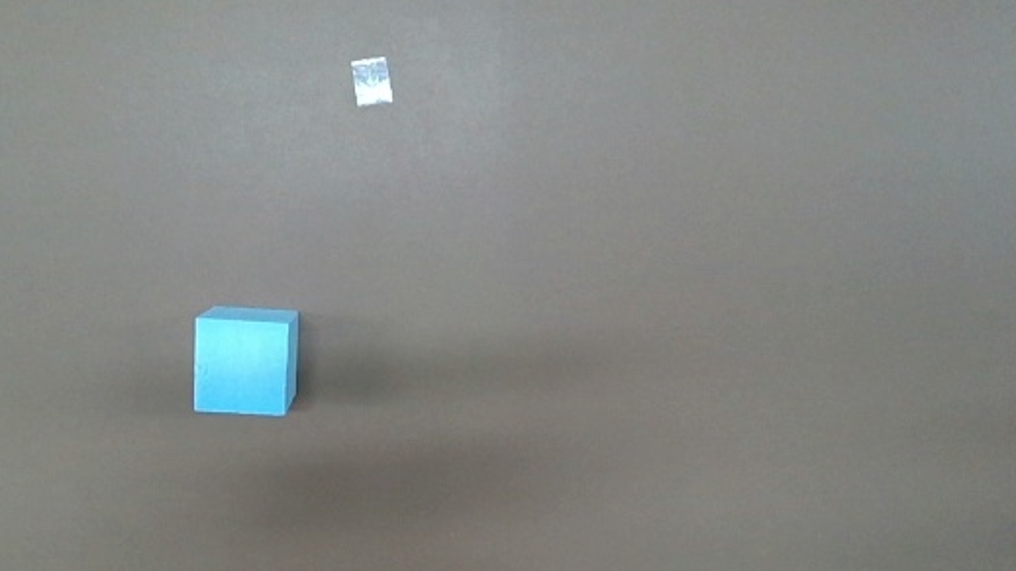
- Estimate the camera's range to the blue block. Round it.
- 48 cm.
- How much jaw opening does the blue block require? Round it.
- 6 cm.
